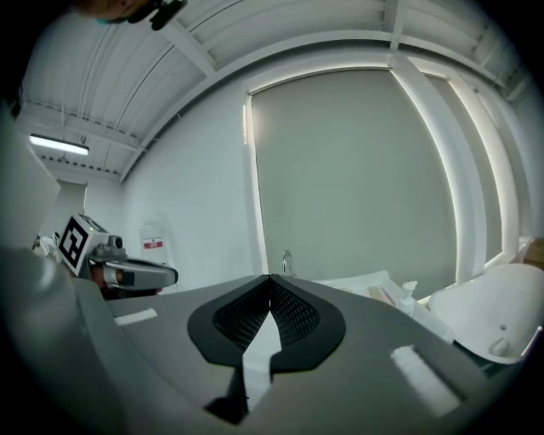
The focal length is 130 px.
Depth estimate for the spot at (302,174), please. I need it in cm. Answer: 83.2 cm
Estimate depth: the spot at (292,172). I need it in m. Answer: 0.856 m
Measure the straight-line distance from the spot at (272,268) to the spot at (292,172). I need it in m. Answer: 0.688 m
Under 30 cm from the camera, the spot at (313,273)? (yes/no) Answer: no
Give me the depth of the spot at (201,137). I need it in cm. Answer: 103.1 cm
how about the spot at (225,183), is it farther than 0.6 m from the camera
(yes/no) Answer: yes
